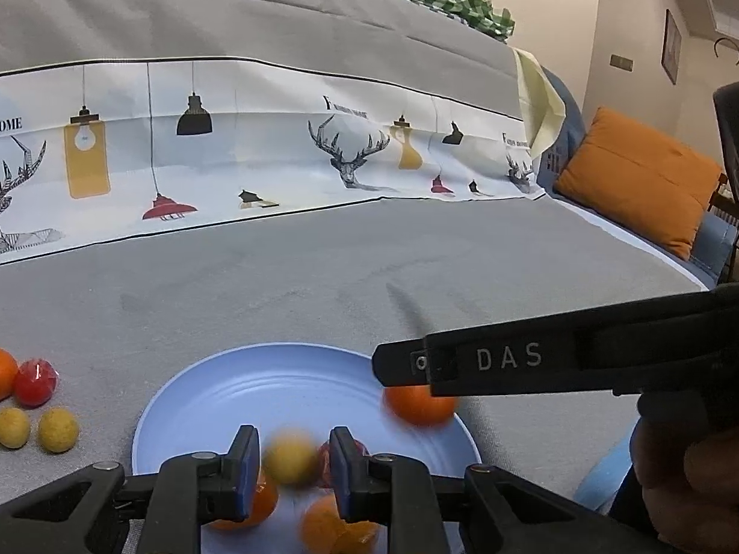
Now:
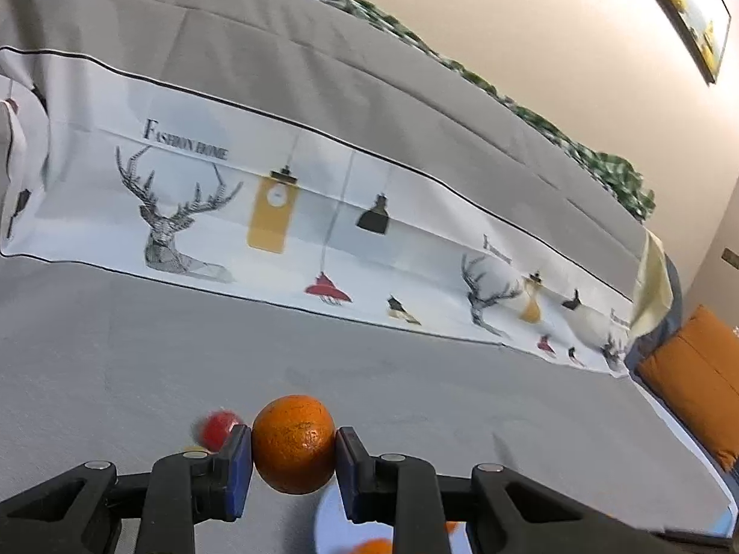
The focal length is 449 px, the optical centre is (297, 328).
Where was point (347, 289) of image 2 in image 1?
[190, 200]
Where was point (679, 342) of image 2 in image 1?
[589, 148]
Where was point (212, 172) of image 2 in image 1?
[13, 144]
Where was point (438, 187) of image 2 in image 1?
[252, 65]
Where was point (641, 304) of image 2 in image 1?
[534, 121]
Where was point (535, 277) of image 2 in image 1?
[401, 122]
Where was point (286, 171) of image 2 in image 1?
[84, 111]
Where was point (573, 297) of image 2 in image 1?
[452, 131]
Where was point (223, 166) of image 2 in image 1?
[22, 134]
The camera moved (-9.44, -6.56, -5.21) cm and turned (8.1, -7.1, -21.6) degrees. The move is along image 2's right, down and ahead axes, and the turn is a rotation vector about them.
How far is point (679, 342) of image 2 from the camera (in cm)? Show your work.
Same point in image 1: (589, 148)
Lens distortion: too large to triangulate
Estimated depth: about 117.3 cm
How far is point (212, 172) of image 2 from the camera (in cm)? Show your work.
Same point in image 1: (13, 144)
Lens distortion: too large to triangulate
Estimated depth: about 60.9 cm
